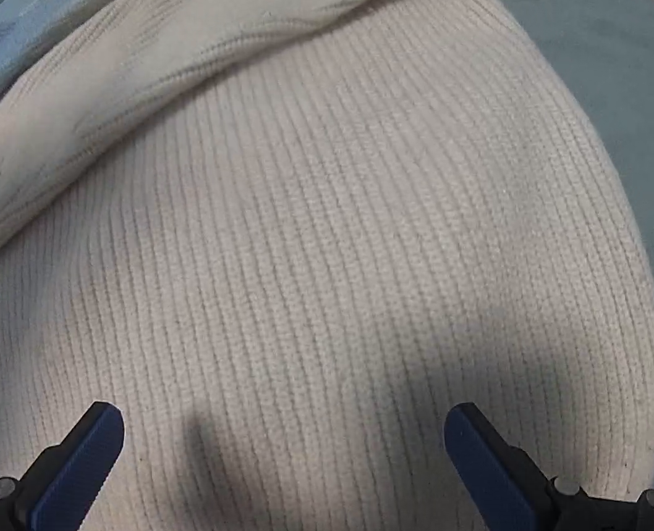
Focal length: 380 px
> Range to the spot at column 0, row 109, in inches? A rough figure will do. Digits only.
8
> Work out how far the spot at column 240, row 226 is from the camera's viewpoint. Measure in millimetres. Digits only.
150
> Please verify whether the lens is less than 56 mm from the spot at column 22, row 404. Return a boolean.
False
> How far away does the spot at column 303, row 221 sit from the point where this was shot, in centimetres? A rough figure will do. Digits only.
15
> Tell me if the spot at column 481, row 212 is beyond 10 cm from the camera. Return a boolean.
True
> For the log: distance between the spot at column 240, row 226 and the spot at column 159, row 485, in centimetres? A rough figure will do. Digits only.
11
